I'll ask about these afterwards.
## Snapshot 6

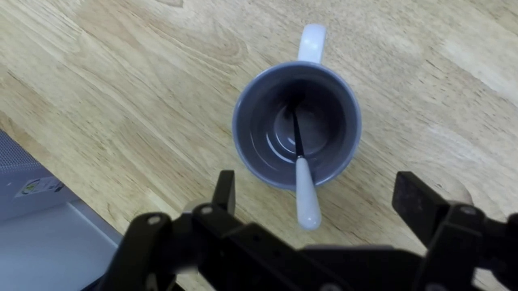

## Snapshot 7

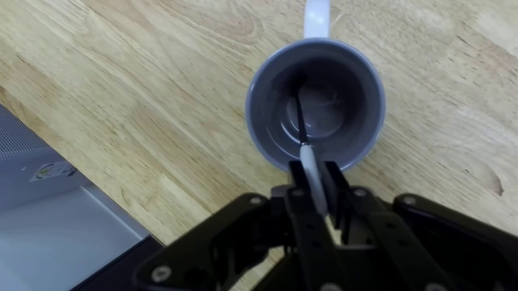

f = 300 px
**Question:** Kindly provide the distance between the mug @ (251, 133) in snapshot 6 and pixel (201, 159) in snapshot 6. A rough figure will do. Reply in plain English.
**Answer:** In the real scene, the mug @ (251, 133) in snapshot 6 and pixel (201, 159) in snapshot 6 are separated by 131 mm, point to point.

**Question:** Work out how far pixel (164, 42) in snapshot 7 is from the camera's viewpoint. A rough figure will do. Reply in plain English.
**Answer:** The z-distance from the camera to pixel (164, 42) in snapshot 7 is 328 mm.

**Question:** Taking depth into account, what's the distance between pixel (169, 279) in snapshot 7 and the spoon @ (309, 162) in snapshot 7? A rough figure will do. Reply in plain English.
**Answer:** distance from pixel (169, 279) in snapshot 7 to the spoon @ (309, 162) in snapshot 7 is roughly 110 mm

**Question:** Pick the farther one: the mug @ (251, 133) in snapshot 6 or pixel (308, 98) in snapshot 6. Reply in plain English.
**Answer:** Comparing how far the mug @ (251, 133) in snapshot 6 and pixel (308, 98) in snapshot 6 are from the camera, the farther is pixel (308, 98) in snapshot 6.

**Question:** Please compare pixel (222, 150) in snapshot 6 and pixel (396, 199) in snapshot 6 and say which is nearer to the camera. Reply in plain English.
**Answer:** Comparing how far pixel (222, 150) in snapshot 6 and pixel (396, 199) in snapshot 6 are from the camera, the nearer is pixel (396, 199) in snapshot 6.

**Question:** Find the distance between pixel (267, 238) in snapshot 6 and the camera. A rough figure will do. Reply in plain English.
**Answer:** The range from the camera to pixel (267, 238) in snapshot 6 is 92 mm.

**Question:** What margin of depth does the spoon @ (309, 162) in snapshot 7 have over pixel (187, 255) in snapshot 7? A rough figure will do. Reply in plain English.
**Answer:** The distance from the camera to the spoon @ (309, 162) in snapshot 7 exceeds that to pixel (187, 255) in snapshot 7 by 82 mm.

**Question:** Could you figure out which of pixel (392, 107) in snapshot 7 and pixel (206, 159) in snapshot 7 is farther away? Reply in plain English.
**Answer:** Of pixel (392, 107) in snapshot 7 and pixel (206, 159) in snapshot 7, the more remote from the camera is pixel (206, 159) in snapshot 7.

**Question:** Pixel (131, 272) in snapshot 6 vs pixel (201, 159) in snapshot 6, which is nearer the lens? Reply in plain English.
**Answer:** Pixel (131, 272) in snapshot 6 and pixel (201, 159) in snapshot 6 differ in depth, and the closer of them is pixel (131, 272) in snapshot 6.

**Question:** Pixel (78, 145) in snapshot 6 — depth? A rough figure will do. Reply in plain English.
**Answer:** Pixel (78, 145) in snapshot 6 has a depth from the camera of 367 mm.

